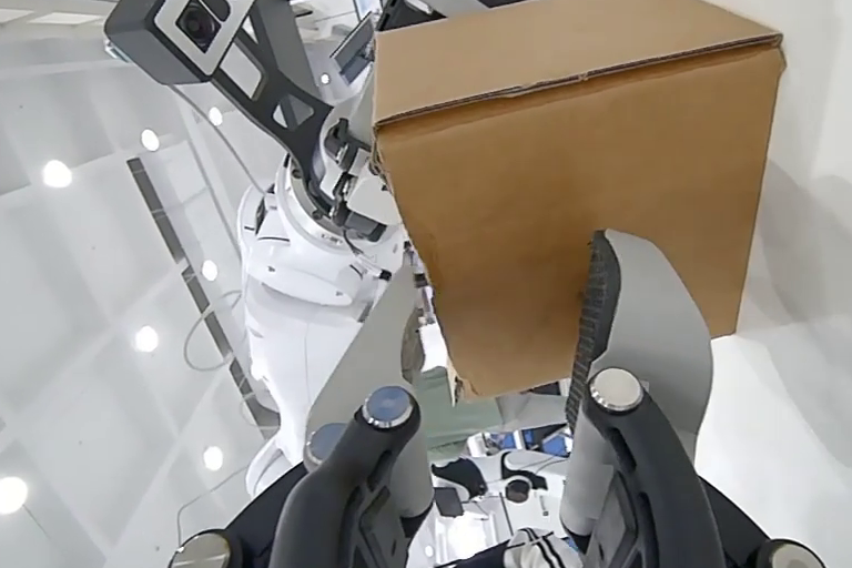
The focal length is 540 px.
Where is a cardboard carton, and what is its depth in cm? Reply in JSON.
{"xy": [529, 128], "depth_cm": 10.6}
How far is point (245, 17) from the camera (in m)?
0.235
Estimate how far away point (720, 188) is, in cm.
12.2
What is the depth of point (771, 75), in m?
0.104
